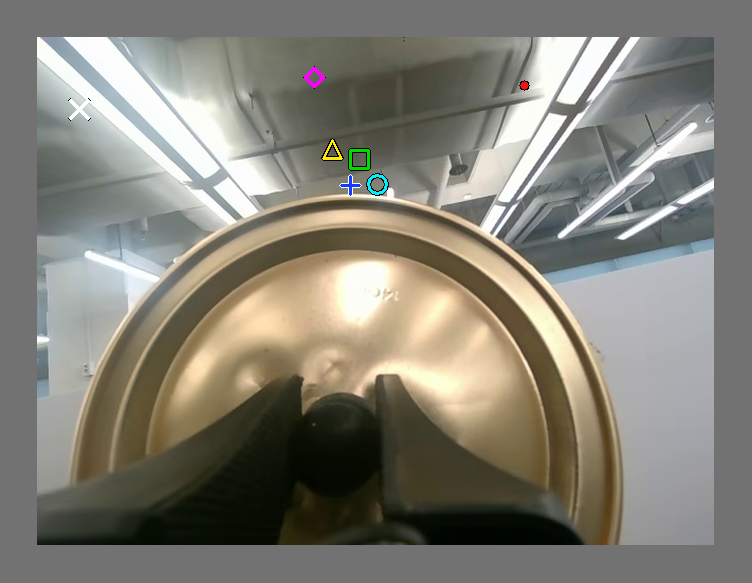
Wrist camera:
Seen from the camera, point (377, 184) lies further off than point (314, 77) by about 4.3 feet.
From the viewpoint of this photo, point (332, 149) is 7.4 feet away.
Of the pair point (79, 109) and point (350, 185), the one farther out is point (350, 185).
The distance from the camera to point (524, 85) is 6.7 feet.
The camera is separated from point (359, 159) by 7.9 feet.
